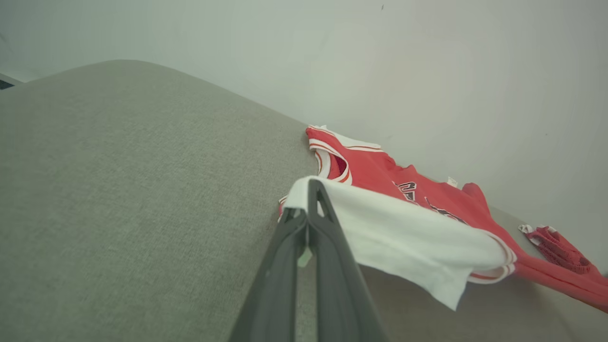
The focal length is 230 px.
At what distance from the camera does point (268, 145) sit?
1.082ft

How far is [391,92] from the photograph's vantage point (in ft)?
1.906

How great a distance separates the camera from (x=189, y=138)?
0.908 ft

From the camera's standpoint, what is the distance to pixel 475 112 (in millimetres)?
592

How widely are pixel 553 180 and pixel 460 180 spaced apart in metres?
0.293

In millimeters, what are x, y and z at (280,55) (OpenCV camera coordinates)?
(-55, -302, 548)

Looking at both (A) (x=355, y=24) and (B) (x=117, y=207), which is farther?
(A) (x=355, y=24)

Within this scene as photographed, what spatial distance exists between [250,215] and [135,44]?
2.018 ft

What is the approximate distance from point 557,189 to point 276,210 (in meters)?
0.960

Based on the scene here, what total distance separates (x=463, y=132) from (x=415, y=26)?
311mm

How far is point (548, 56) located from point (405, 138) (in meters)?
0.364

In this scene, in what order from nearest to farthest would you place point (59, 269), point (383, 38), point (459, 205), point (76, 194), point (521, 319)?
point (59, 269) < point (76, 194) < point (521, 319) < point (459, 205) < point (383, 38)

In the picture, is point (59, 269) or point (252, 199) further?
point (252, 199)

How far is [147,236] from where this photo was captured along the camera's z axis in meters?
0.180

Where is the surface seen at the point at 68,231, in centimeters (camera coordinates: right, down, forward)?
(-17.2, 3.6, 16.1)

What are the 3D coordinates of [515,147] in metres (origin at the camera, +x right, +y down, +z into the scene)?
(0.604, -0.096, 0.637)

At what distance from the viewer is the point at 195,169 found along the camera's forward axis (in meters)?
0.244

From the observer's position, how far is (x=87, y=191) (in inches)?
7.32

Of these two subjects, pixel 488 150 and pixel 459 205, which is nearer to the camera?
pixel 459 205

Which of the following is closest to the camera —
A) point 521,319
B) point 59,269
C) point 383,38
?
point 59,269

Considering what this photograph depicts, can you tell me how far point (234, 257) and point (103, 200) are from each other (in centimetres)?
11.8

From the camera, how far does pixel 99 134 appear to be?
233 mm

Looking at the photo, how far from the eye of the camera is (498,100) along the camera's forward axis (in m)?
0.571
